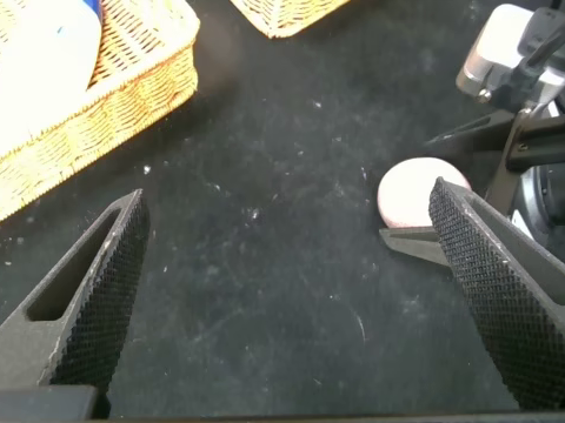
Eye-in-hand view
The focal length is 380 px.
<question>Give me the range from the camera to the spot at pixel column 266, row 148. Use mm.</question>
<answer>319</answer>
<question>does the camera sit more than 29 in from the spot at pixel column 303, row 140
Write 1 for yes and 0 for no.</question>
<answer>0</answer>
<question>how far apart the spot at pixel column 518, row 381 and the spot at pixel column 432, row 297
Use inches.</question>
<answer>9.0</answer>
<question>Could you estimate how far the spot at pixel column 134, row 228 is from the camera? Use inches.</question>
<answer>4.0</answer>
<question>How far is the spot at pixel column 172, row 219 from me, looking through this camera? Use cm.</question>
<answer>28.5</answer>
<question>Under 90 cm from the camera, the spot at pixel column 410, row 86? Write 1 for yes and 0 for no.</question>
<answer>1</answer>
